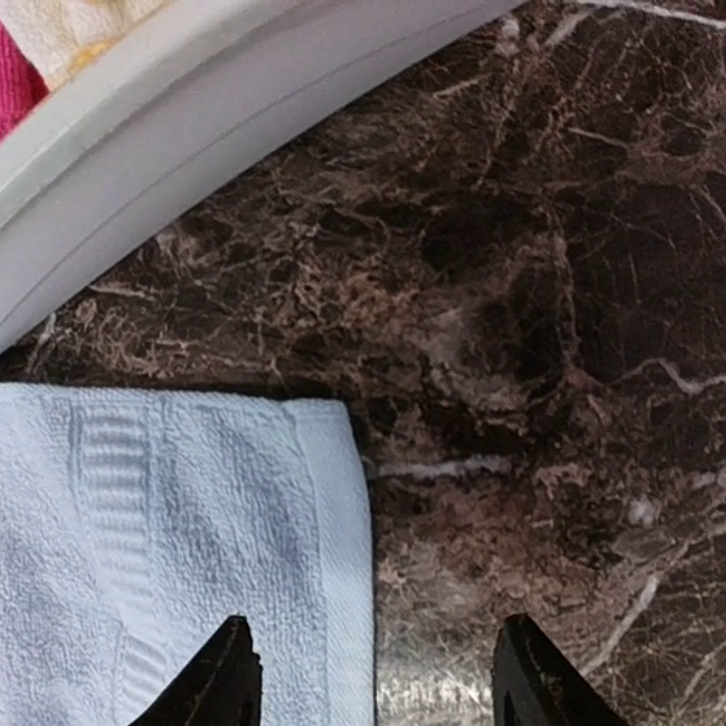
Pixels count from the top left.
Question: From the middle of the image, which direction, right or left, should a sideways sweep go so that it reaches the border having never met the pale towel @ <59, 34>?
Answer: Right

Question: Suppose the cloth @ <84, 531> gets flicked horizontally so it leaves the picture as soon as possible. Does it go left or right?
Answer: Left

